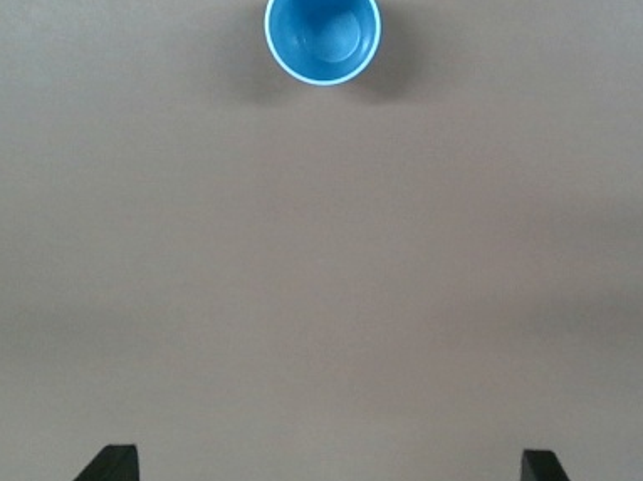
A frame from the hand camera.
sideways offset of the light-blue cup from fingertips:
Left: 3.0 cm
the light-blue cup offset above or below gripper aim (wrist camera):
Up: 18.5 cm
jaw tips to the light-blue cup forward along the gripper's pointing direction:
39.7 cm
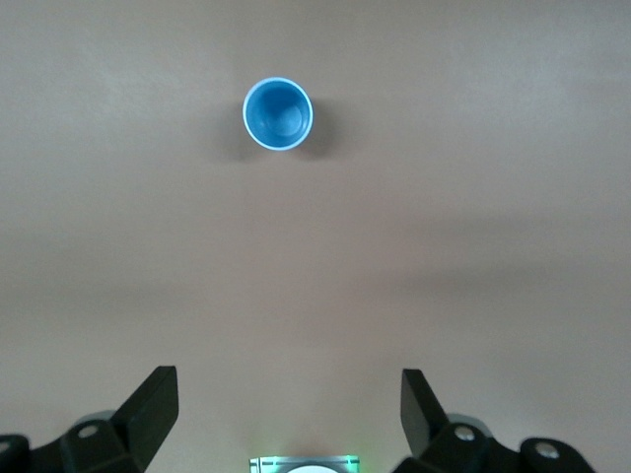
sideways offset of the light-blue cup from fingertips:
Left: 4.1 cm
the light-blue cup offset above or below gripper aim (wrist camera):
Up: 19.7 cm
jaw tips to the light-blue cup forward along the gripper's pointing direction:
37.9 cm
